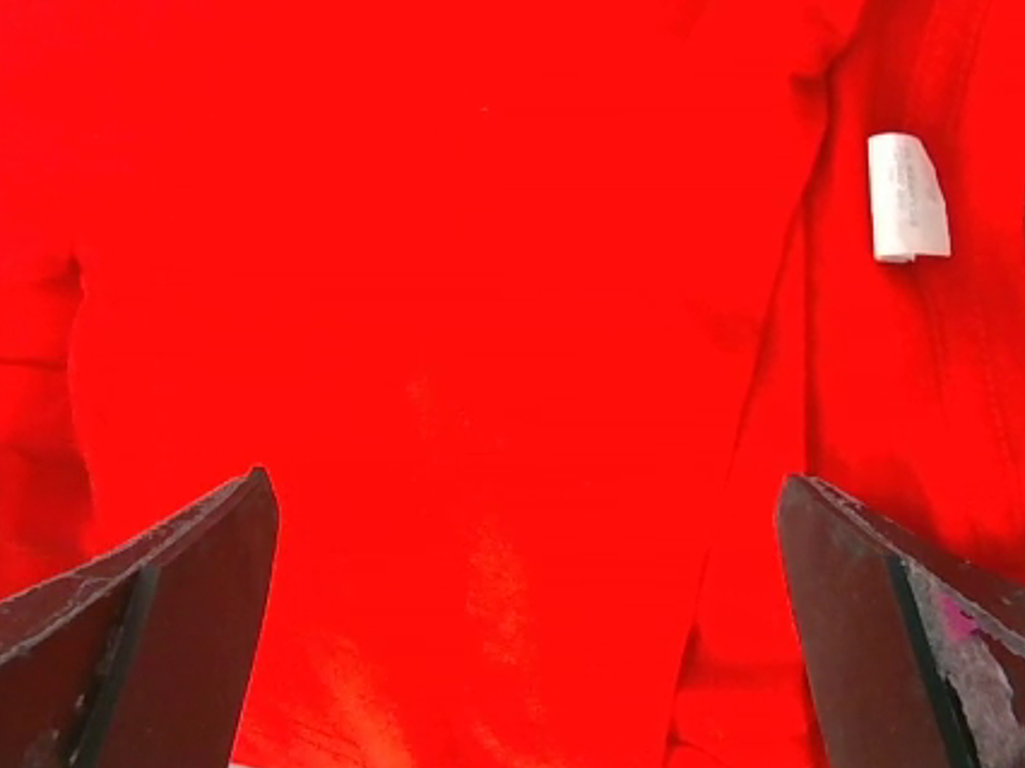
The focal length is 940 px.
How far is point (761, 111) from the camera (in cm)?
20.4
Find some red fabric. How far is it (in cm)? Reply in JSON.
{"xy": [388, 148], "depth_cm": 22.2}
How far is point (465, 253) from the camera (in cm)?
22.2
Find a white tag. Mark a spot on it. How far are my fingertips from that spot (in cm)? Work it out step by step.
Where the fingertips would meet: pixel (524, 500), depth ≈ 14.9 cm
White tag: pixel (903, 179), depth ≈ 19.3 cm
Forward = object depth - fingertip depth = 19.3 - 14.9 = 4.4 cm
Right of the fingertips ≈ 7.7 cm
Down from the fingertips ≈ -6.0 cm
Total distance = √(forward² + right² + down²) = √(4.4² + 7.7² + (-6.0)²) = 10.7 cm
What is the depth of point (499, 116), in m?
0.213
